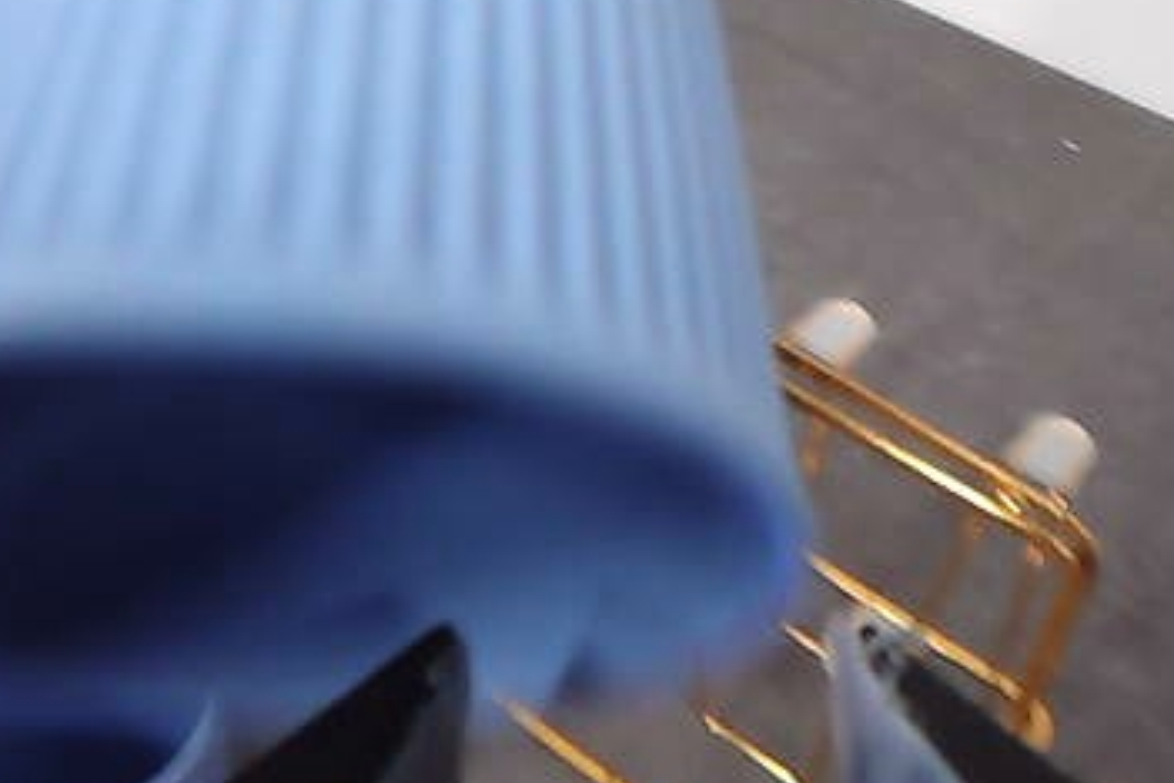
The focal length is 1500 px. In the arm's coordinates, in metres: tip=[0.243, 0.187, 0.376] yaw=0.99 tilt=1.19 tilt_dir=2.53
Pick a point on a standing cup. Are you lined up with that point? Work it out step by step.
Standing cup: at (55, 761)
Where the gripper would land if it went straight down: (678, 664)
Gap right in the image: about -0.162 m
Gap up in the image: about 0.178 m, after correcting for the viewing angle (in raw pixels, the point is below the landing spot)
Image right, in the arm's axes = (cos(yaw), sin(yaw)) = (cos(0.99), sin(0.99)) = (0.549, 0.836)
Image up, in the arm's axes = (-sin(yaw), cos(yaw)) = (-0.836, 0.549)
Move = gap right * image right + gap up * image up = -0.162 * (0.549, 0.836) + 0.178 * (-0.836, 0.549) = (-0.238, -0.038) m
New position = tip + move = (0.243, 0.187) + (-0.238, -0.038) = (0.005, 0.149) m
Length of the move = sqrt((-0.238)^2 + (-0.038)^2) = 0.241 m
Lined up (within 0.02 m)? 0.241 >= 0.02, so no
